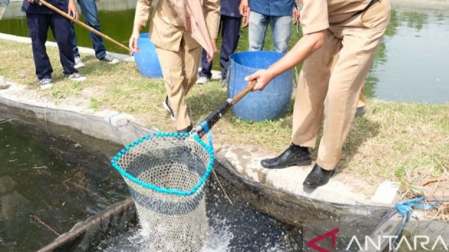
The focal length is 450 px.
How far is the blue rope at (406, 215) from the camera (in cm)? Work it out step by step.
Opposite edges: (392, 246), (440, 200)
Real size ≈ 35.4 cm
Size in pixels = √((440 − 392)² + (246 − 200)²) = 66 px
Distance from the camera = focal length × real size / size in pixels = 450 × 35.4 / 66 = 241.4 cm
